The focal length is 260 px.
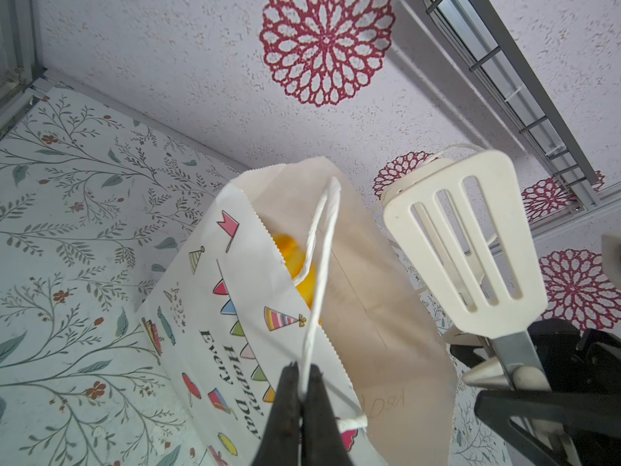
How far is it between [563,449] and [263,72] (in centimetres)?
52.8

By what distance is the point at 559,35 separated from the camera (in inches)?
16.95

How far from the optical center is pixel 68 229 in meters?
0.317

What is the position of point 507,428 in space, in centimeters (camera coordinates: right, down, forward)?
(10.9, 10.1, 14.9)

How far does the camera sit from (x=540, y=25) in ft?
1.374

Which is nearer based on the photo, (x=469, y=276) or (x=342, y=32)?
(x=469, y=276)

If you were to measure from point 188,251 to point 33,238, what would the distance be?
252mm

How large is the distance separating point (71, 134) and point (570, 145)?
77.0cm

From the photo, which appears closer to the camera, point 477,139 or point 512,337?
point 512,337

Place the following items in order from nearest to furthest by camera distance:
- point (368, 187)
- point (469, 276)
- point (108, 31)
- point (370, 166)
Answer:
point (469, 276) → point (108, 31) → point (370, 166) → point (368, 187)

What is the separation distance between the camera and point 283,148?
0.571 meters

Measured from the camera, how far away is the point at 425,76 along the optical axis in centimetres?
47.2

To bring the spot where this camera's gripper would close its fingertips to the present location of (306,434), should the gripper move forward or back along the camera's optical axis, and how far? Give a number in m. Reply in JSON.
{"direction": "back", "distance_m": 0.028}

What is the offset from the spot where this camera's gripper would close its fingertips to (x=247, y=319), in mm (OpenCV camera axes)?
(-36, 1, 70)

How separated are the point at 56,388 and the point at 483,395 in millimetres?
374

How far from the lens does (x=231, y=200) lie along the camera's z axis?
0.510 ft

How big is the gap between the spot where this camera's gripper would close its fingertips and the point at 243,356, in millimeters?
97

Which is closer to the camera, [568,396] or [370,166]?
[568,396]

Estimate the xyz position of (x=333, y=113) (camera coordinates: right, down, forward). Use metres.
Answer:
(0.043, -0.221, 0.517)

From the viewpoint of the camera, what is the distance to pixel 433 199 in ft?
0.434

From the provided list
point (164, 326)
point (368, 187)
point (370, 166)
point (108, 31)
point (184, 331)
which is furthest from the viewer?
point (368, 187)

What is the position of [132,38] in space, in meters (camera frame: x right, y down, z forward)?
(-0.278, -0.286, 0.393)

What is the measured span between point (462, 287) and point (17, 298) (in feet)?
1.353

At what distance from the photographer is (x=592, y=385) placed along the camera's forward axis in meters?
0.175

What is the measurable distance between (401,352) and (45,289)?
0.384 m

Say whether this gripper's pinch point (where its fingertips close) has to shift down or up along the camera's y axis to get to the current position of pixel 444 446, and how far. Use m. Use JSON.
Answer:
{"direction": "down", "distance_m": 0.076}

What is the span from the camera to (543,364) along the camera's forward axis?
18.9cm
